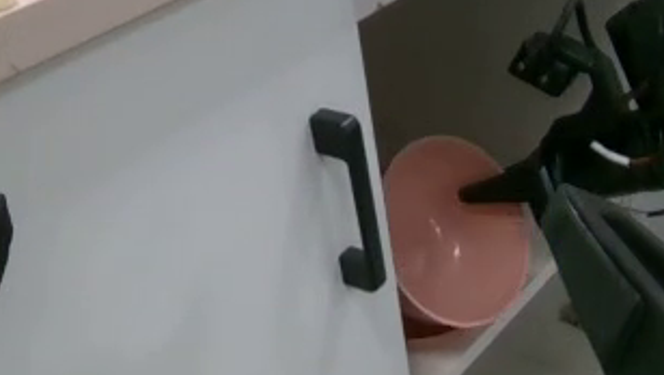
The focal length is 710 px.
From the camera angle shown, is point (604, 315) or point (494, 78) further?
point (494, 78)

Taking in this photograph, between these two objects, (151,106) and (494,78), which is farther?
(494,78)

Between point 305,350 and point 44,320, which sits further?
point 305,350

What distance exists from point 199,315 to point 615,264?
0.710 feet

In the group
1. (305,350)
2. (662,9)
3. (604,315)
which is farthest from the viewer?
(662,9)

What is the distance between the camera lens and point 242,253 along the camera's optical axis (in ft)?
1.05

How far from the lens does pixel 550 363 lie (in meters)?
0.90

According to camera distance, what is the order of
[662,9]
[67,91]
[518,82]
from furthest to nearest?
[518,82] → [662,9] → [67,91]

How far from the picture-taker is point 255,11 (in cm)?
30.3

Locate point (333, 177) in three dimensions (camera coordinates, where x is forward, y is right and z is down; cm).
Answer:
(36.8, 0.0, -0.4)

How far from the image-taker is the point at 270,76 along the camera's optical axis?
0.32m

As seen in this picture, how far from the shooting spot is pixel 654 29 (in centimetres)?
48.1

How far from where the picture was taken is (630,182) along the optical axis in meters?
0.51

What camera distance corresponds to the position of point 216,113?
11.63 inches

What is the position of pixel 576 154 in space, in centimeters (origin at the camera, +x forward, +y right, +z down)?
(52.7, 16.8, -2.1)

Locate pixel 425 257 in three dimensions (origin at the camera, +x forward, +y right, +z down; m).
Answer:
(0.583, 0.074, 0.057)

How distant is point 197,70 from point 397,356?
24.5 cm

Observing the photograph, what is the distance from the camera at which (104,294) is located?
260mm

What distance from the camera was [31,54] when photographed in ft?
0.73

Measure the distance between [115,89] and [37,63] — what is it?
32 mm

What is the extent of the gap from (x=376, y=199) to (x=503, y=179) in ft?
0.70

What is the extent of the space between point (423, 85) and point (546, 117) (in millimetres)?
143
